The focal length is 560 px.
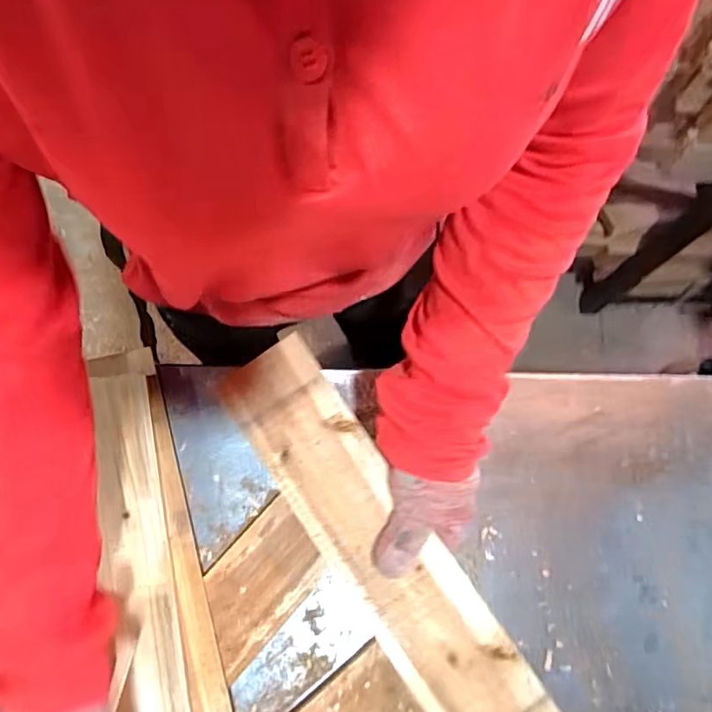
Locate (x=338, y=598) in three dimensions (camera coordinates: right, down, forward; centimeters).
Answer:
(-1.7, 21.6, 46.7)

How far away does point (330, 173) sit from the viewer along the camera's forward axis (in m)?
0.224

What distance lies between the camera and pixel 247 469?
50.3 cm

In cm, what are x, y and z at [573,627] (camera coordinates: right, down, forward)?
(18.8, 24.2, 48.3)

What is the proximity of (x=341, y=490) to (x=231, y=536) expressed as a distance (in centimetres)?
13.5

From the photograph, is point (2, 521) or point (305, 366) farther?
point (305, 366)

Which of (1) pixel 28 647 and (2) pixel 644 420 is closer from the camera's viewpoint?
(1) pixel 28 647

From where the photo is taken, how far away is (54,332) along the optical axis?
0.289 m

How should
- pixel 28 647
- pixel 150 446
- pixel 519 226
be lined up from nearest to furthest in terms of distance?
pixel 28 647, pixel 519 226, pixel 150 446

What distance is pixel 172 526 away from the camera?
1.464 feet

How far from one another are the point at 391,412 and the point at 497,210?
14.8 cm

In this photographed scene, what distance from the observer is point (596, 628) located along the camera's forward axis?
0.485 meters

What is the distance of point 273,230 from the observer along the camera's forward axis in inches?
9.64

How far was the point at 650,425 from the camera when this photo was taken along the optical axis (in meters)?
0.560

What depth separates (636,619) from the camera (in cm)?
49.3

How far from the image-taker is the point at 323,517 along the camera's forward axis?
409 mm

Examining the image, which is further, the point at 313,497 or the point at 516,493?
the point at 516,493

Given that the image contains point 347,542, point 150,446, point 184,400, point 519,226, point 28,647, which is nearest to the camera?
point 28,647

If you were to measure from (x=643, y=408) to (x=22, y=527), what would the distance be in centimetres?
54.4

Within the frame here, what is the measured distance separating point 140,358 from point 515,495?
373mm

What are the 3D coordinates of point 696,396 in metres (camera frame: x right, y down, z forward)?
(0.329, 0.046, 0.577)

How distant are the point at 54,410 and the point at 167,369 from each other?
0.222m
